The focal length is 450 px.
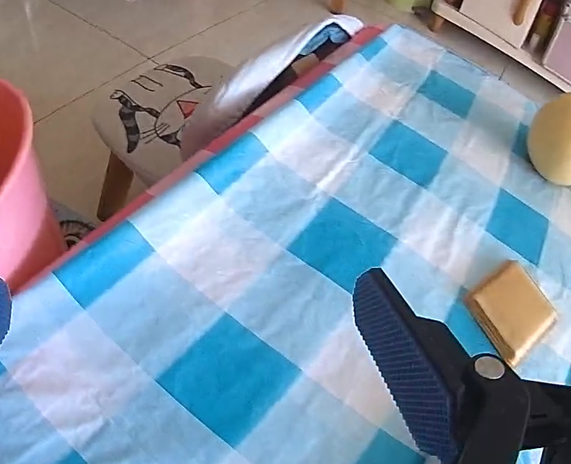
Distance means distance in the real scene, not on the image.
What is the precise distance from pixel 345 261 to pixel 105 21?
1.244 m

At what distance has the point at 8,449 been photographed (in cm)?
17.9

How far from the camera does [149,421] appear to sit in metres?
0.208

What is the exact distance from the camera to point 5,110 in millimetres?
255

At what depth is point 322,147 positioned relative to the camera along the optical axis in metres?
0.339

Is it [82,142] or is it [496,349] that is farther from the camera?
[82,142]

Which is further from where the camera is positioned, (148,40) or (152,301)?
(148,40)

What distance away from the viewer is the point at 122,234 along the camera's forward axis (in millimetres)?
255

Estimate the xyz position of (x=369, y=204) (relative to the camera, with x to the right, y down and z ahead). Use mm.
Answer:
(60, -18, 314)

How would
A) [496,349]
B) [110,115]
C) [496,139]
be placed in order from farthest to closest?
[110,115], [496,139], [496,349]

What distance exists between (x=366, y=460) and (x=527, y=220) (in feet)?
0.764

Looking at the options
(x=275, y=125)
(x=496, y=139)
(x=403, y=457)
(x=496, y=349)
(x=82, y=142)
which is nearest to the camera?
(x=403, y=457)

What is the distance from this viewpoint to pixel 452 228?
1.040ft

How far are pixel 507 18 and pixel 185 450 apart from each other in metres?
1.469

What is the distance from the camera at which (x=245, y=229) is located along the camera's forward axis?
0.935ft

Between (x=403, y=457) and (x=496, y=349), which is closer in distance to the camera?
(x=403, y=457)

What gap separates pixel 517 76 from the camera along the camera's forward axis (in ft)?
4.290

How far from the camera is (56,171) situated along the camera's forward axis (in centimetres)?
83.5

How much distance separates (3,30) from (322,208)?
53.25 inches

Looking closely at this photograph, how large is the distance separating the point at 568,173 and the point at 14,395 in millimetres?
443

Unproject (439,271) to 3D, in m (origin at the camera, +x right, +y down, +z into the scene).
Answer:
(0.106, 0.029, 0.293)

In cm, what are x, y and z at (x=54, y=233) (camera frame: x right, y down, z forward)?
(-15.9, 0.5, 28.1)

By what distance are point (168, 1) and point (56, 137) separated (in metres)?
0.683
